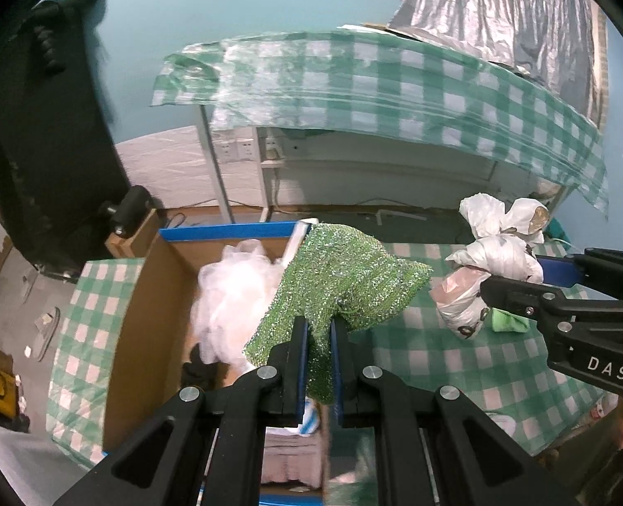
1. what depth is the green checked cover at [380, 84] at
12.2 inches
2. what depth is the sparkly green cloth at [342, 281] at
5.1 inches
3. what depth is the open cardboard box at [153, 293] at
11.4 inches
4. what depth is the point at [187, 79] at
12.4 inches
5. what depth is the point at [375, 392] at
2.7 inches
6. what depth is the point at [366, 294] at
4.9 inches
